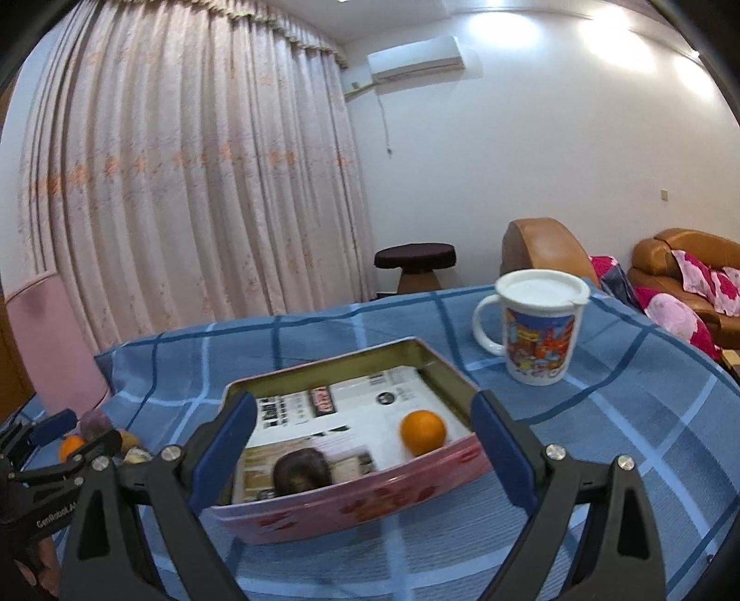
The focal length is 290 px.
[request] Need depth of the spot at (183, 153) from the camera. Give it in cm. Leave out the unit.
[reply] 97.5
[request] Taking depth into account, what's the distance between the spot at (200, 179) and the spot at (183, 153) (cm)? Leave out the unit.
[reply] 17.1
[request] Is the spot at (258, 504) farther from the camera than the spot at (227, 427), or is it the other way around?
[reply] spot at (258, 504)
